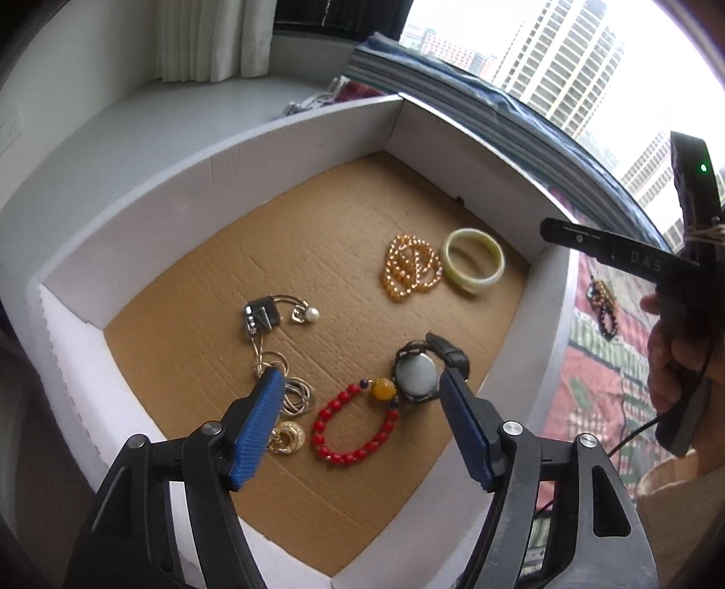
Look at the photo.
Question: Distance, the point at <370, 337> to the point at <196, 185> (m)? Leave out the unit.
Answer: 0.199

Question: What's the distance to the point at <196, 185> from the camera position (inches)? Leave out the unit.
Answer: 7.4

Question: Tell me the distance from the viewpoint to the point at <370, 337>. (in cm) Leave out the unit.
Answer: 24.3

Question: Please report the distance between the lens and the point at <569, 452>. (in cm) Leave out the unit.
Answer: 6.0

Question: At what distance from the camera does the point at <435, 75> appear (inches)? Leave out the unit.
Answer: 17.7

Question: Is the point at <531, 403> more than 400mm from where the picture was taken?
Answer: No.

